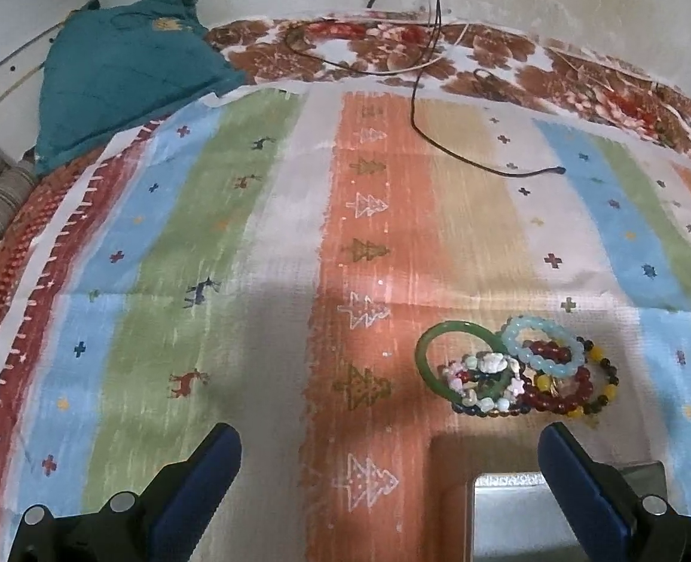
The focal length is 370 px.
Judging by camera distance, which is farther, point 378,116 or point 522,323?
point 378,116

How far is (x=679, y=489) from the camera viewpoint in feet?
0.572

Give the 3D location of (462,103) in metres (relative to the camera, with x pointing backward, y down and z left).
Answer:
(-0.530, -0.297, -0.181)

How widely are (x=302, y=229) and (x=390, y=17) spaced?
27.15 inches

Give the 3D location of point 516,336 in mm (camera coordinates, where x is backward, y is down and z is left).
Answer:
(-275, 44, -139)

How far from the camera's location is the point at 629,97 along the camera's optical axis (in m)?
0.595

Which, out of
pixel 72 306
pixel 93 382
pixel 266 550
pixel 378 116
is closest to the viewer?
pixel 266 550

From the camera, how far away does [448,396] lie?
0.249 m

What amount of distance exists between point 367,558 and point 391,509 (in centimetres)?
3.6

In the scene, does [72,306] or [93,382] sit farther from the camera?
[72,306]

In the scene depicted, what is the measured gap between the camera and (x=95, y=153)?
0.467 m

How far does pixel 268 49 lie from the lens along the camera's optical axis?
65.1 cm

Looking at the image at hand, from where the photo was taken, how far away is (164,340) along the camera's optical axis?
0.280 metres

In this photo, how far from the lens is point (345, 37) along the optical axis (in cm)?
66.5

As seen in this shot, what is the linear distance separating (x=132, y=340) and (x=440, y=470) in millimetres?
270

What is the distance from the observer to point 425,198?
38.0 cm

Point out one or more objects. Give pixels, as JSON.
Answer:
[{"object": "bangle", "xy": [445, 362]}]

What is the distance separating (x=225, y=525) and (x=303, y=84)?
607 millimetres
